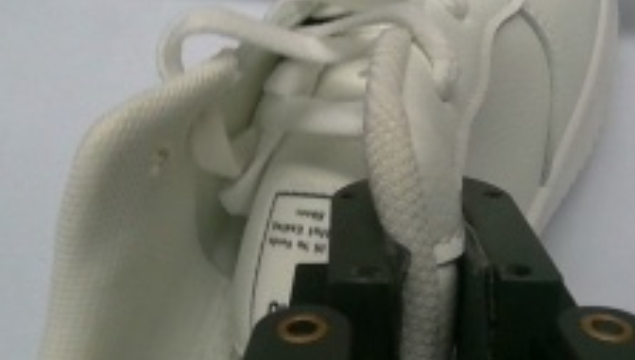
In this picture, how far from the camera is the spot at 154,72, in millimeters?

Estimated at 284 millimeters.

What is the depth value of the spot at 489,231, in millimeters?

Its depth is about 85 millimeters.

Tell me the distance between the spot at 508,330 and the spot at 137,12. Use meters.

About 0.282 meters.

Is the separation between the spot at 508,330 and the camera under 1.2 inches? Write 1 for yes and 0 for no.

0

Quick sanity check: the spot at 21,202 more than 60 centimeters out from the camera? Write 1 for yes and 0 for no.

0

